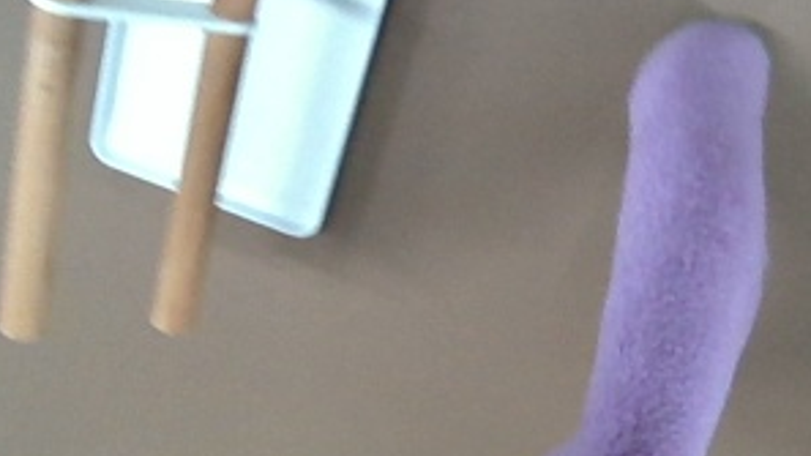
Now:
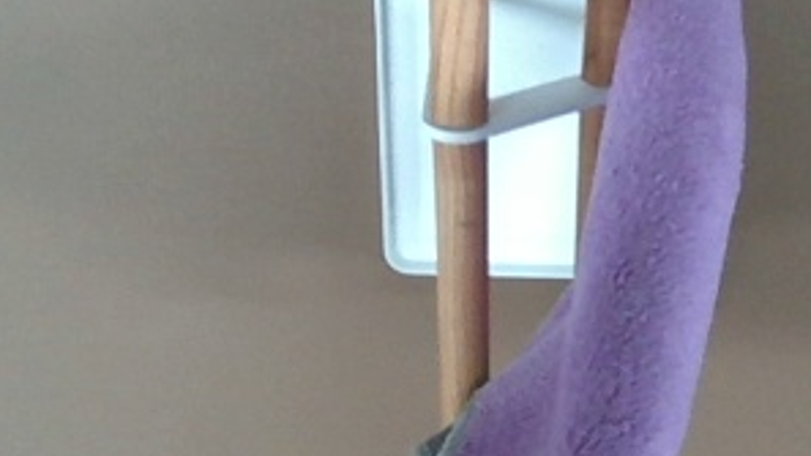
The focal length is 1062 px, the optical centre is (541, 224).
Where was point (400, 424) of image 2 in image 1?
[73, 308]
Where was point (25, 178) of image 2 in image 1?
out of view
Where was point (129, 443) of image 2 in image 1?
out of view
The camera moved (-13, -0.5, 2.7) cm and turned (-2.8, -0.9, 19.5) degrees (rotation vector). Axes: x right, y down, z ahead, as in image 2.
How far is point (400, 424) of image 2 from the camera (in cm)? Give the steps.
Same point in image 1: (73, 308)
Lens distortion: small
Without the rotation = (73, 308) rotated by (2.8, 0.9, -19.5) degrees = (141, 403)
Parallax in x = 141 - 400 = -259 px
Pixels from centre = 141 - 541 = -400 px
Depth = (focal length · move right - pixels from centre · move ahead) / parallax = (1062 · (-13) - (-400) · 2.7) / (-259) = (-13806 - (-1080)) / (-259) = -12726 / (-259) = 49.1 cm
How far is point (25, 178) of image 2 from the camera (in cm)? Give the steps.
Same point in image 1: out of view, so can't triangulate
Depth by eye ≈ 42.5 cm
